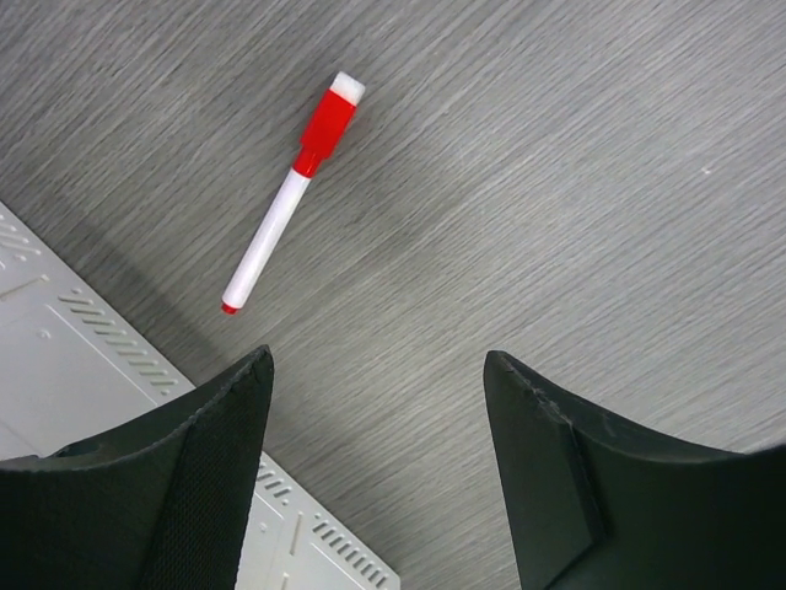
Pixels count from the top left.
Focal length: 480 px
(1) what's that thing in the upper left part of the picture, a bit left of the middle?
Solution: it's a slim whiteboard marker with a white body and a red cap.
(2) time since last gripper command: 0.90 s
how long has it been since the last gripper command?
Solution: 0.90 s
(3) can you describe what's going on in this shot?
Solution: a camera looks down at a grey, wood-grained surface with a red and white marker lying on it. a white plastic item with slots along its edge pokes in at the lower left, and two dark gripper fingers reach in from the bottom. the gripper isn't holding anything.
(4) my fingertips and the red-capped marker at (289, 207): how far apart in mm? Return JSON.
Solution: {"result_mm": 83}
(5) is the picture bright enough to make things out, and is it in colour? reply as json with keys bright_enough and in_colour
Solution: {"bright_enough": true, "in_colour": true}
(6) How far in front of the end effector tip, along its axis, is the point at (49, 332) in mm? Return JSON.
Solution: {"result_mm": 28}
